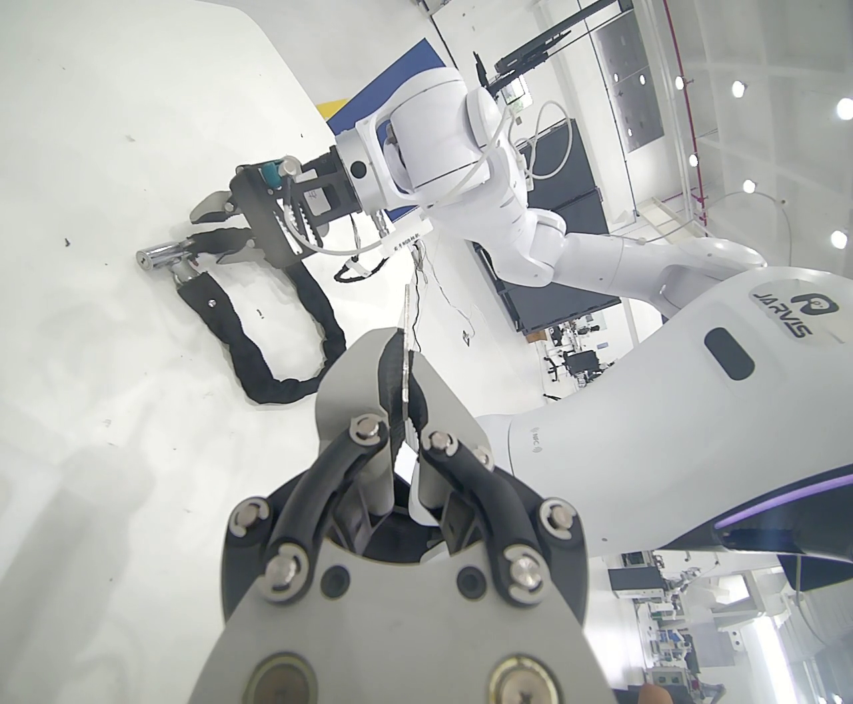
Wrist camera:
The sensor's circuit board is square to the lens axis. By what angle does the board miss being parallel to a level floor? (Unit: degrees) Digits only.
65
